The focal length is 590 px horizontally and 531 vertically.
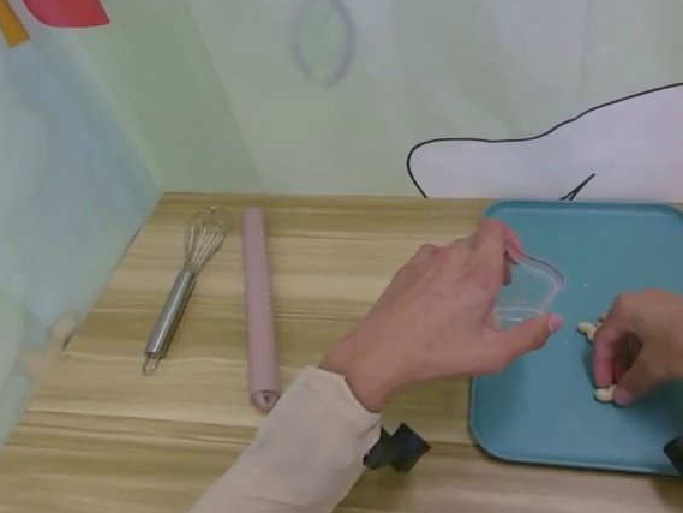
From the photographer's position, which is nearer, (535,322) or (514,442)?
(535,322)

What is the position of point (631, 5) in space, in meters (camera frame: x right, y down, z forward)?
(0.243, -0.232, 0.445)

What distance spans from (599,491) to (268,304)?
0.334m

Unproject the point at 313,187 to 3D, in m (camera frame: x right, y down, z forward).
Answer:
(-0.033, -0.092, 0.709)

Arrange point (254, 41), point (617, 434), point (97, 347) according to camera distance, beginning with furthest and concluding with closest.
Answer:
point (97, 347), point (254, 41), point (617, 434)

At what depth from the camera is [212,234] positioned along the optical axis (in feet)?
2.229

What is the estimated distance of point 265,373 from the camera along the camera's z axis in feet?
1.810

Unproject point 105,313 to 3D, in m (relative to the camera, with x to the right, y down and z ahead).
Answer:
(-0.240, 0.062, 0.650)

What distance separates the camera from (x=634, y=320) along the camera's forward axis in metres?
0.440

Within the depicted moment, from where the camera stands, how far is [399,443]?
15.81 inches

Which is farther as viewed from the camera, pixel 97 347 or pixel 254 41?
pixel 97 347

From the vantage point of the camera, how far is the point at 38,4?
1.778ft

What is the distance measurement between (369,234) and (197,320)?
0.662 ft

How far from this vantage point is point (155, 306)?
64.9 centimetres

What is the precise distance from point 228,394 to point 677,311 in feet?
1.240

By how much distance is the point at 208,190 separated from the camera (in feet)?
2.402

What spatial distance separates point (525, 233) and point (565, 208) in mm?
57

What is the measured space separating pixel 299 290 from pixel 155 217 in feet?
0.738

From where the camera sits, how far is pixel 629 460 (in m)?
0.461

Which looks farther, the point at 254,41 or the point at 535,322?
the point at 254,41

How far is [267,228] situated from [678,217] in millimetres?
447

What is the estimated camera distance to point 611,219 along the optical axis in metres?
0.588

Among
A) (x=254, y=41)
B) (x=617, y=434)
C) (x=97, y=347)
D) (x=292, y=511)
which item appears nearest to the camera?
(x=292, y=511)
